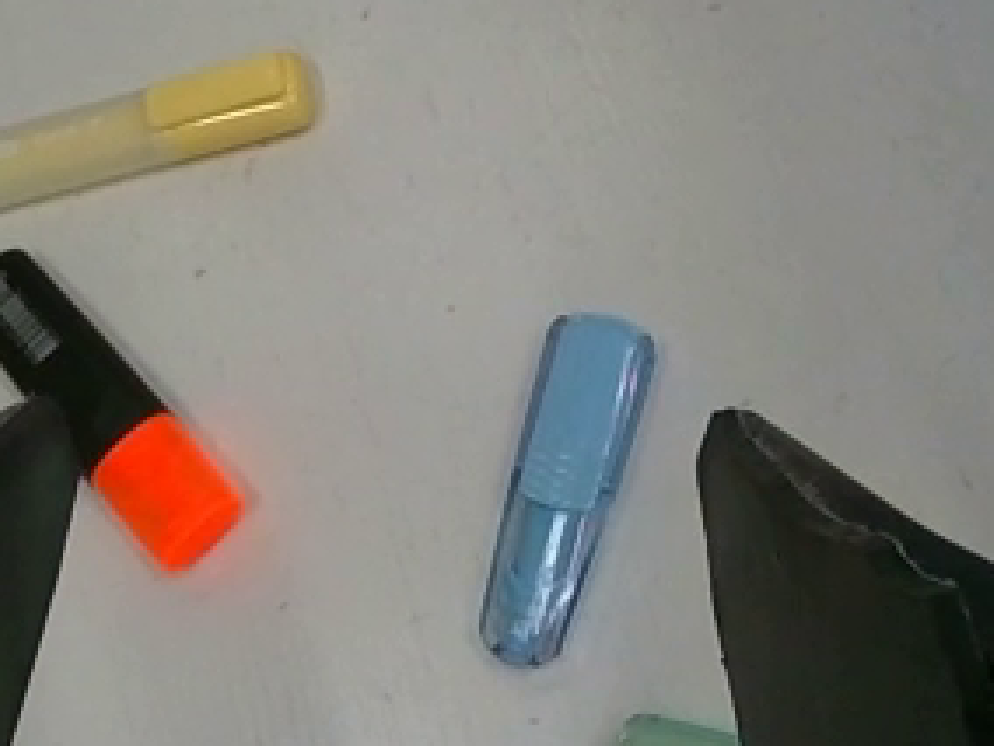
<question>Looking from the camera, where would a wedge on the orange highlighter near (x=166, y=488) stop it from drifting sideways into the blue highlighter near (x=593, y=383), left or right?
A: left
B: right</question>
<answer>B</answer>
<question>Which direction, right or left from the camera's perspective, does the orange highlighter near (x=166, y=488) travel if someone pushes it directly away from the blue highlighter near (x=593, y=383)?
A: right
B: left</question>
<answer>B</answer>
